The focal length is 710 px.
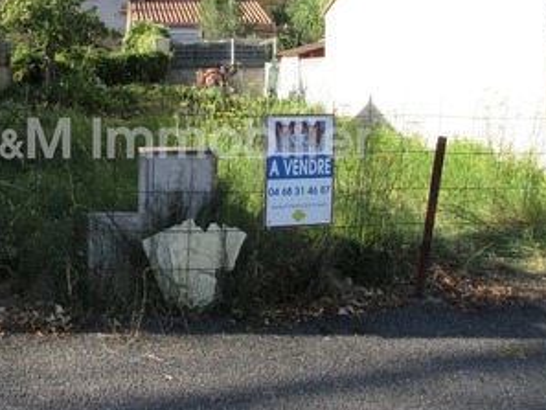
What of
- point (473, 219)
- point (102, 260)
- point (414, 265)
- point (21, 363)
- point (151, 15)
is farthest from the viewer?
point (151, 15)

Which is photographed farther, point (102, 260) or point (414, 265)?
point (414, 265)

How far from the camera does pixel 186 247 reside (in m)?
4.06

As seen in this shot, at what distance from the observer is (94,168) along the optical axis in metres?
5.83

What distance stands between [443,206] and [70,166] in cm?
331

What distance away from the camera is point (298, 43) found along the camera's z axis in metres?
41.1

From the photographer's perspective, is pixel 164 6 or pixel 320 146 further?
pixel 164 6

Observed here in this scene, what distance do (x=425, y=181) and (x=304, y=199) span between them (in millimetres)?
2891

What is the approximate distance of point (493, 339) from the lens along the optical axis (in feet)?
14.0

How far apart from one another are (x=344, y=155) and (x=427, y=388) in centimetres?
225

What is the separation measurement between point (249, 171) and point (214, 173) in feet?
4.87

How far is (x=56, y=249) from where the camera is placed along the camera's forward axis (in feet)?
14.2

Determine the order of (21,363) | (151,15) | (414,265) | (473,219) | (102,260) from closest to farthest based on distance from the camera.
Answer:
(21,363), (102,260), (414,265), (473,219), (151,15)

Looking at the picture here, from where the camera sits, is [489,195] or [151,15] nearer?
[489,195]

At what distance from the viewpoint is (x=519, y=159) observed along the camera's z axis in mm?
8321

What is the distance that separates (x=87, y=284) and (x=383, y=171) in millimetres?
2249

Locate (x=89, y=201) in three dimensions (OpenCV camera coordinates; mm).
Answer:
(-1268, -20, 4813)

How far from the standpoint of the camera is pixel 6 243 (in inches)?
172

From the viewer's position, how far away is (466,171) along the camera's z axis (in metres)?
7.94

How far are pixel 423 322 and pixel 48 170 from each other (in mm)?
3717

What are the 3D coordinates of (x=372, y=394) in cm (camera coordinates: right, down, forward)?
(44, 87, 350)

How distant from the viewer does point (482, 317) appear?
15.0ft

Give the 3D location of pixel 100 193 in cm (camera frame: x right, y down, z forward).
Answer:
(-124, -7, 503)
